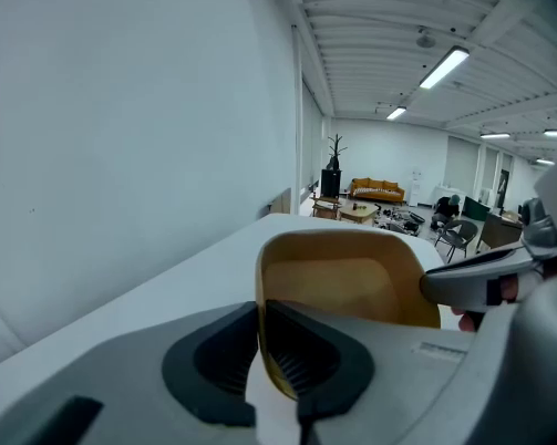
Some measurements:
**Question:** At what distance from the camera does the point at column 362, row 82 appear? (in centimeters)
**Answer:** 253.5 centimeters.

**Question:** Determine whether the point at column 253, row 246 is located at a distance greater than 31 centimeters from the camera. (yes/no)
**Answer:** Yes.

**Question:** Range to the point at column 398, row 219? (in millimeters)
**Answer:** 3046 millimeters.

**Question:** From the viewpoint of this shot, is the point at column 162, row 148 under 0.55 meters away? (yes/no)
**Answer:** Yes.

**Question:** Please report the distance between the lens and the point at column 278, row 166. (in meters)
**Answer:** 1.142 meters.

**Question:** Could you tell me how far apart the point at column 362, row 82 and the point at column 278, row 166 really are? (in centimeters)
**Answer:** 318.6 centimeters.

